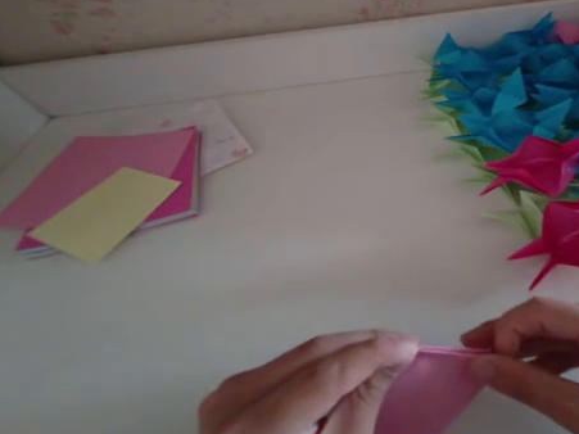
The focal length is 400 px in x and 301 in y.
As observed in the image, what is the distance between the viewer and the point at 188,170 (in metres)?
0.472

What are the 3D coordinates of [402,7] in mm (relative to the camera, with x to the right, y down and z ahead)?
(127, -332, 409)

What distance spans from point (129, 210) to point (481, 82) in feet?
1.317

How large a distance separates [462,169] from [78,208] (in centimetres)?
38.7

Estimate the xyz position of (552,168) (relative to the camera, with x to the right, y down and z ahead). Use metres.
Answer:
(0.204, -0.041, 0.274)

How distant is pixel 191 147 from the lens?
49.2 cm

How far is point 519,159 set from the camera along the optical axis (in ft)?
0.950

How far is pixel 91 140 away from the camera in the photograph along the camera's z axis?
1.841 ft

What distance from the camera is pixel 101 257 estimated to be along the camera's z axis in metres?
0.446

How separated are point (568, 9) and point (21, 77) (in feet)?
2.355

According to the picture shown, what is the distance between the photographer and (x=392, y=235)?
1.155ft

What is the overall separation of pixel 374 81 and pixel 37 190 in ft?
1.310

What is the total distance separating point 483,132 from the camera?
1.054 feet

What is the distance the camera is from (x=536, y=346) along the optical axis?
0.805ft

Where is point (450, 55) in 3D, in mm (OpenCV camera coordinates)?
(175, -234, 383)

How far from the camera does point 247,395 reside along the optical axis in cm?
21.4
